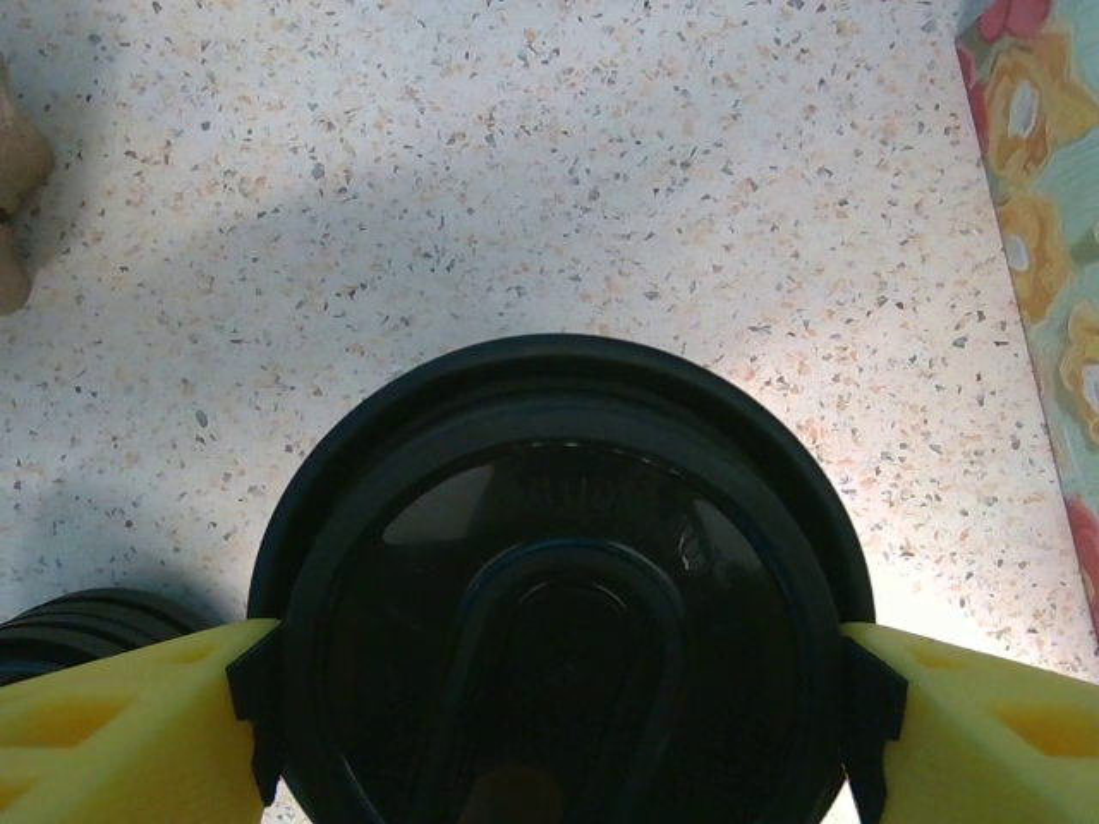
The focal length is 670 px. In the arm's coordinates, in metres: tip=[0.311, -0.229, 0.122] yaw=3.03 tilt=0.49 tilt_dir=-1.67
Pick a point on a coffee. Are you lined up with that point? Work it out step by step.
Coffee: at (560, 582)
Where the gripper would land: (558, 656)
Offset right in the image ≈ 0.001 m
Offset up in the image ≈ 0.013 m
Image right, in the arm's axes = (cos(yaw), sin(yaw)) = (cos(3.03), sin(3.03)) = (-0.994, 0.111)
Image up, in the arm's axes = (-sin(yaw), cos(yaw)) = (-0.111, -0.994)
Move = offset right * image right + offset up * image up = 0.001 * (-0.994, 0.111) + 0.013 * (-0.111, -0.994) = (-0.002, -0.013) m
Target = tip + move = (0.311, -0.229) + (-0.002, -0.013) = (0.309, -0.242) m
Distance to move = sqrt((-0.002)^2 + (-0.013)^2) = 0.013 m
Lined up (within 0.02 m)? 0.013 < 0.02, so yes
